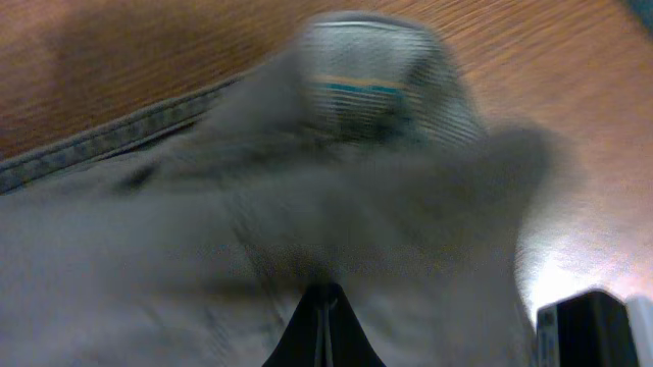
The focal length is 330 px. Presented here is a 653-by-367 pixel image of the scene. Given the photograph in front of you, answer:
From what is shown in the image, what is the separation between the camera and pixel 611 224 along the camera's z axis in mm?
218

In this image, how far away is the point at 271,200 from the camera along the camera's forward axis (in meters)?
0.156

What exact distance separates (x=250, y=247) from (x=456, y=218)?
112 mm

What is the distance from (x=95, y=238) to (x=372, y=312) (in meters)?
0.132

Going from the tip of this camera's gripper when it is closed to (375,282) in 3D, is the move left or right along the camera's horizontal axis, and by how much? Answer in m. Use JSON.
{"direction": "right", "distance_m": 0.026}

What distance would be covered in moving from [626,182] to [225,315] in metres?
0.264

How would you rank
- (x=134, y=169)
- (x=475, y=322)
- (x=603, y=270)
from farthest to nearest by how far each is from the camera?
(x=603, y=270) > (x=475, y=322) > (x=134, y=169)

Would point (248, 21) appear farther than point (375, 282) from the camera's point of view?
No

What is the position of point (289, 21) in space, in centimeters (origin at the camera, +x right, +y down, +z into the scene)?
(-1.7, -7.3, 14.8)

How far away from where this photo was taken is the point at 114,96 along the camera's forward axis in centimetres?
13.0

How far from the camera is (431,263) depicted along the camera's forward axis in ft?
0.592

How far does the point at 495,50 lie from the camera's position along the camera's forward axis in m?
0.182

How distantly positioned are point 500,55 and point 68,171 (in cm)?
21.6

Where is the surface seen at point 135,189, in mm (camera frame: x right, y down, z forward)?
(-80, 2, 138)

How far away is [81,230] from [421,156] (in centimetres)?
15.8

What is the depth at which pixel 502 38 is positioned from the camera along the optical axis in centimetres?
18.2

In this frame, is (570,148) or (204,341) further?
(570,148)

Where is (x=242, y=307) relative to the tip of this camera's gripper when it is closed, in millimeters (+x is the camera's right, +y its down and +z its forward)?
(-39, 24, 58)

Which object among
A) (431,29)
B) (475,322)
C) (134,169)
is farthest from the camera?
(475,322)

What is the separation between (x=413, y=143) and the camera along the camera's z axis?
0.173 m

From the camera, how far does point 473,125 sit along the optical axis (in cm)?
18.1

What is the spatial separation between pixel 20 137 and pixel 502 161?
22.5 cm

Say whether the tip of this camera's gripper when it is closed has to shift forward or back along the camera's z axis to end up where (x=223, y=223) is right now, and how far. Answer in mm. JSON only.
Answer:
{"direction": "forward", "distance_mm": 55}

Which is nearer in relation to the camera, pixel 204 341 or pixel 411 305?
pixel 204 341

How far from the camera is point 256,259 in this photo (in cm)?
15.6

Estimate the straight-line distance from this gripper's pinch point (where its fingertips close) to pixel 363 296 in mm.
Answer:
82

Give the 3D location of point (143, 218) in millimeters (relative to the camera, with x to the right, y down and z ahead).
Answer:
(-78, 15, 139)
